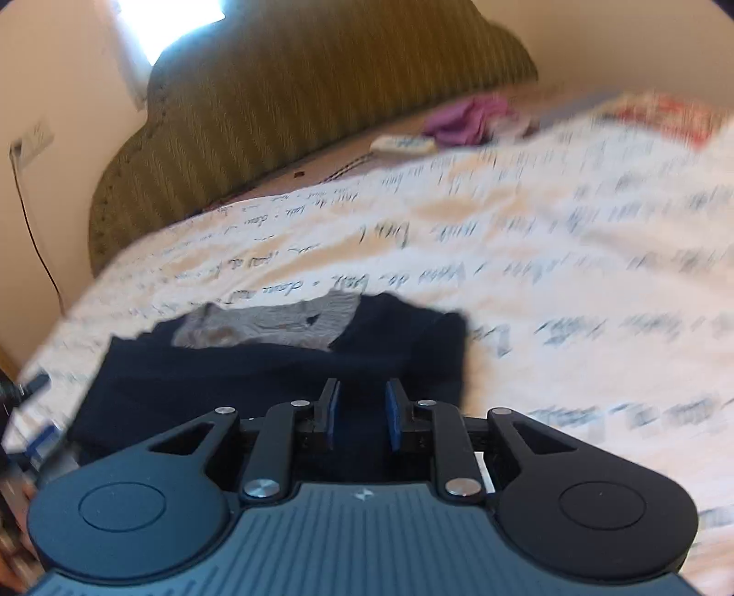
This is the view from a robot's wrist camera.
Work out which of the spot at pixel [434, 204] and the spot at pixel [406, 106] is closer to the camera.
The spot at pixel [434, 204]
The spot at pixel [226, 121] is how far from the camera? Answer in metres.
0.838 m
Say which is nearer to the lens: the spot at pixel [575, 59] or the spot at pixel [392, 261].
The spot at pixel [392, 261]
